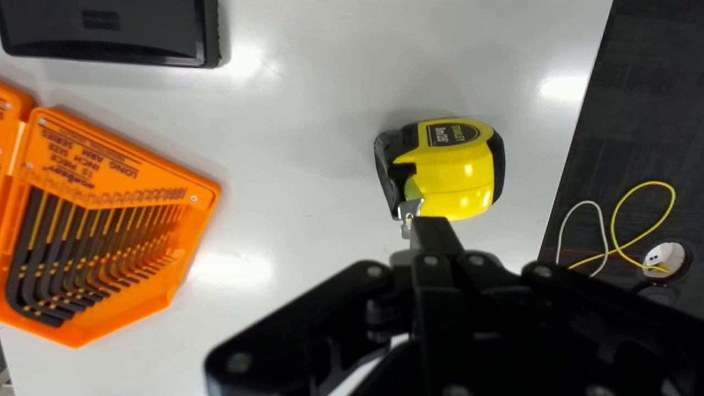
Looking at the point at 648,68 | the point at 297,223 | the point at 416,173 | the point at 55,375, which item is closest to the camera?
the point at 416,173

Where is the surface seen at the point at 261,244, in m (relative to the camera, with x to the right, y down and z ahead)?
(-0.076, 0.037, 0.329)

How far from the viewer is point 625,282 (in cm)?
160.4

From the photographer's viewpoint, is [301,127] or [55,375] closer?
[301,127]

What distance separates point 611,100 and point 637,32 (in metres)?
0.208

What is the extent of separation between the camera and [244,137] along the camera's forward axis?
295 millimetres

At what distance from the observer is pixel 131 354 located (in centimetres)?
36.5

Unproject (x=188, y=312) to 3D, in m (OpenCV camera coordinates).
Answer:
(-0.145, 0.099, 0.351)

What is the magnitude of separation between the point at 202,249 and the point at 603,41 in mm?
1392

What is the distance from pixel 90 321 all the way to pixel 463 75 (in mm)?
359

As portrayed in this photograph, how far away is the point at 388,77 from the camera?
11.12 inches

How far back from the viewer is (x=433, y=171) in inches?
9.37

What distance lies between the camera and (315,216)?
321mm

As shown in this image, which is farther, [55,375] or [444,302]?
[55,375]

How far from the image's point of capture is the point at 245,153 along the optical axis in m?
0.300

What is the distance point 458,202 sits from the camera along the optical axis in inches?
9.61

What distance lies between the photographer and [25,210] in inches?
11.63

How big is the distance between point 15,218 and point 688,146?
178.9 centimetres

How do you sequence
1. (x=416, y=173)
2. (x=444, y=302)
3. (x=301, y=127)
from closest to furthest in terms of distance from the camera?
1. (x=444, y=302)
2. (x=416, y=173)
3. (x=301, y=127)

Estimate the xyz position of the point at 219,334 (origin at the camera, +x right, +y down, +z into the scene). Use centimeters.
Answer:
(-12.1, 12.1, 36.1)

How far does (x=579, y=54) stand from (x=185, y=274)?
345 mm

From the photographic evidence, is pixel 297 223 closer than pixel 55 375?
Yes

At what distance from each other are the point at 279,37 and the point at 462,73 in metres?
0.128
